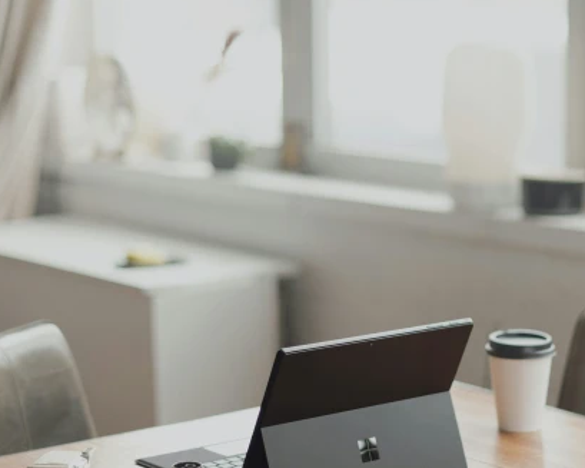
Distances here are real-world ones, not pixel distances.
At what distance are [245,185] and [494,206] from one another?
788mm

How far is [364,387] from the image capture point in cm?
194

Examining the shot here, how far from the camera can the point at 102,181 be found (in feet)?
13.8

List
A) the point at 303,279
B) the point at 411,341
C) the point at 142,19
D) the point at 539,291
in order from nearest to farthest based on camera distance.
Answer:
the point at 411,341 → the point at 539,291 → the point at 303,279 → the point at 142,19

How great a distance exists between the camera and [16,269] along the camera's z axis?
147 inches

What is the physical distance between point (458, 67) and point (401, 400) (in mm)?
1260

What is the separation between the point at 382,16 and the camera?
3.63 metres

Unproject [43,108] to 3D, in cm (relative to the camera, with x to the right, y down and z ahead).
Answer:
(-71, -36, 422)

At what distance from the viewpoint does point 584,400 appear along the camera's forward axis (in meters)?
2.45

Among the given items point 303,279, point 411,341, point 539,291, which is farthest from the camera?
point 303,279

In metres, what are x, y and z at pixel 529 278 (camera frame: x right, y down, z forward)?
(0.49, 0.09, 3.05)

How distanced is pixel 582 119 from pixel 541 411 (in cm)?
108

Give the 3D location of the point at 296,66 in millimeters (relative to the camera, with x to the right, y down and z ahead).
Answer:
(11, -436, 3829)

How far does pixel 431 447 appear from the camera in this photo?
2012 millimetres

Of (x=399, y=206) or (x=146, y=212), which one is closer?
(x=399, y=206)

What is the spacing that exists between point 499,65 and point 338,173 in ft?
2.65

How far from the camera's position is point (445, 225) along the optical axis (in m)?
3.17

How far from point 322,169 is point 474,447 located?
1.76 metres

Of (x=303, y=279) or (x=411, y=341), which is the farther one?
(x=303, y=279)

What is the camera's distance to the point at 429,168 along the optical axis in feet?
11.5

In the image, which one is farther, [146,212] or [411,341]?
[146,212]

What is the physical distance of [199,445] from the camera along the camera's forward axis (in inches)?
85.6

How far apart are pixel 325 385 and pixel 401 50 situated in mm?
1832
